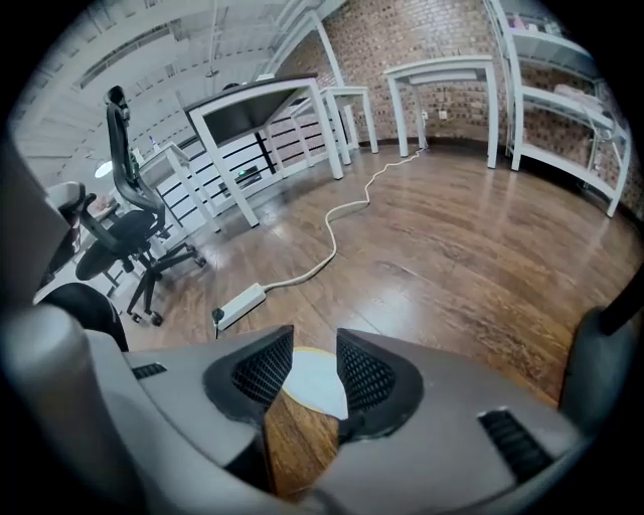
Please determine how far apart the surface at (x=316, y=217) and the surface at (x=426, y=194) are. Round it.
53 cm
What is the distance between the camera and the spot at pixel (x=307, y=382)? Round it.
23 cm
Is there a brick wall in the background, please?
Yes, there is a brick wall at the back of the room.
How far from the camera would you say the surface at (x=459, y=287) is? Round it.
27 cm
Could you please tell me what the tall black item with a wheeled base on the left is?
An office chair
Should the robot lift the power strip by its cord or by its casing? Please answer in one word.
Casing
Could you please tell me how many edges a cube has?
Twelve edges
